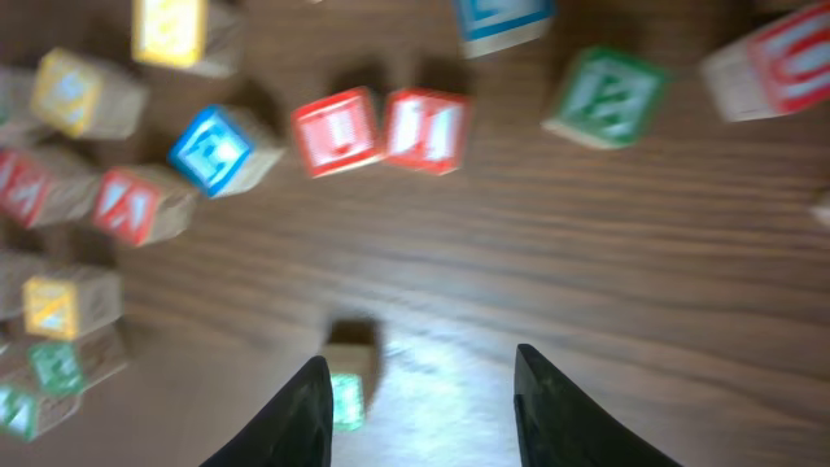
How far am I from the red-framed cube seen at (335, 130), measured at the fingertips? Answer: 11.8 centimeters
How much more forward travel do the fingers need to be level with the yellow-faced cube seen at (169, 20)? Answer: 13.1 centimeters
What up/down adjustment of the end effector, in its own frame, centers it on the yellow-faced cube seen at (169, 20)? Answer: 8.0 centimeters up
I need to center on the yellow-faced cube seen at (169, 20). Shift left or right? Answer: Left
